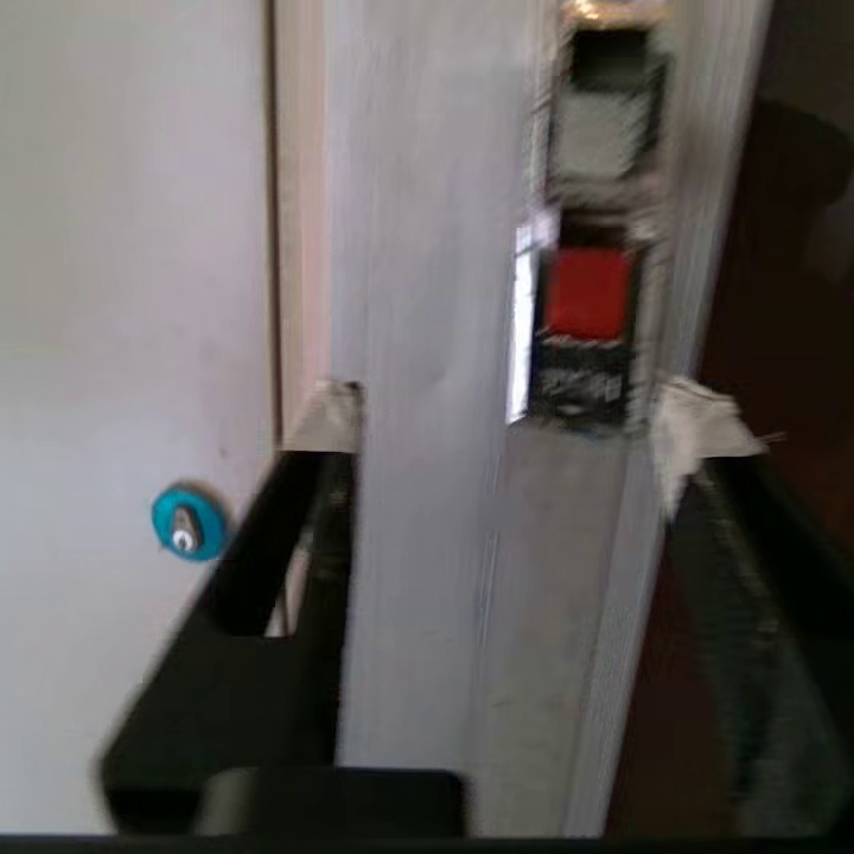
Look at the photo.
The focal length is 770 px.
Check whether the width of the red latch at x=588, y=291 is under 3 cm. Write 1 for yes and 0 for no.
1
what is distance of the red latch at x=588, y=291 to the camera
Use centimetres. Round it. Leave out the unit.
14
